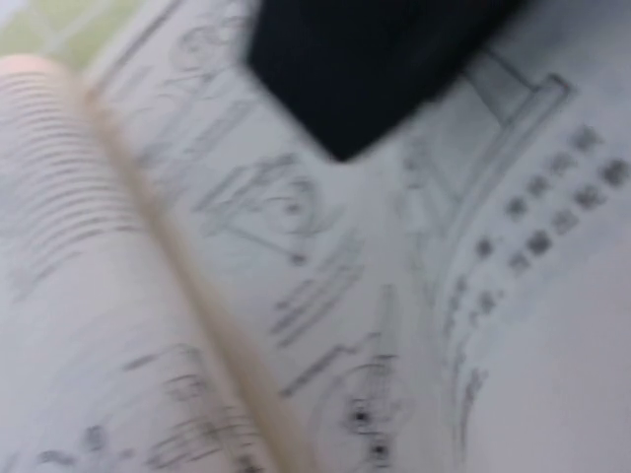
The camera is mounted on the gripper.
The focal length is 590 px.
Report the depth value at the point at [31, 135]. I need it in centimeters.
Approximately 26.1 centimeters.

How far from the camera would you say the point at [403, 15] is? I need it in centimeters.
That's 9.7 centimeters.

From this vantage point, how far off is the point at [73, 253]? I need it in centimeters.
Depth: 22.5 centimeters.

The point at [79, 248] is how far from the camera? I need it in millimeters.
Around 224 millimeters.

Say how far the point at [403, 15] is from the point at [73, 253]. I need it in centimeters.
Roughly 17.0 centimeters.

